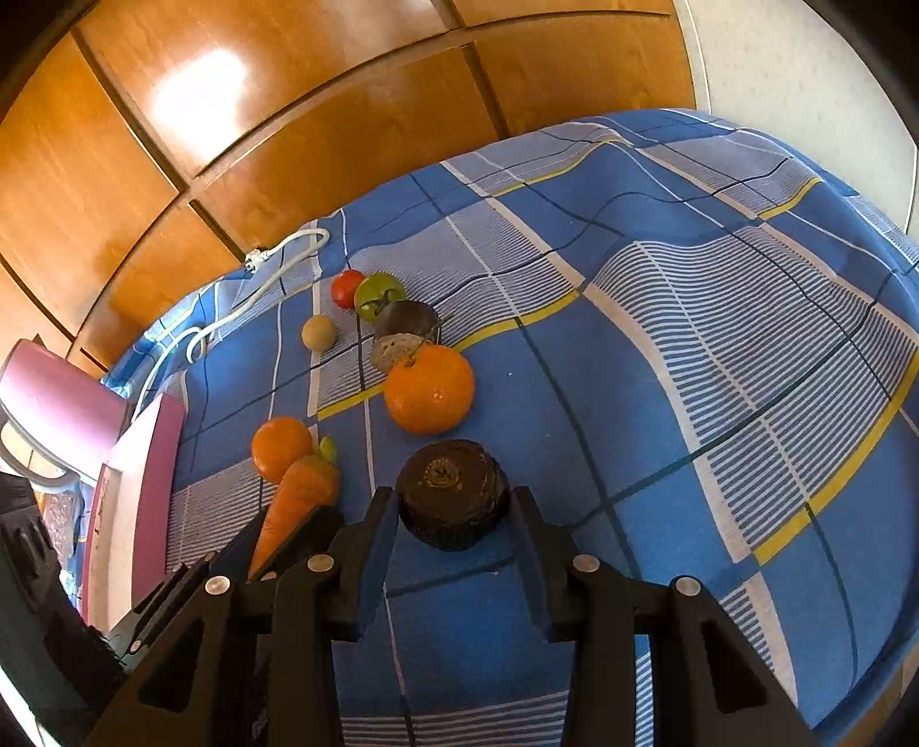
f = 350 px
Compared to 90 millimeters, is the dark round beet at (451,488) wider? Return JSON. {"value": false}
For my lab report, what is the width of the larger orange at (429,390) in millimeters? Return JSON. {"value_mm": 40}
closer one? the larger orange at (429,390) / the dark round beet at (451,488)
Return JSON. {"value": "dark round beet"}
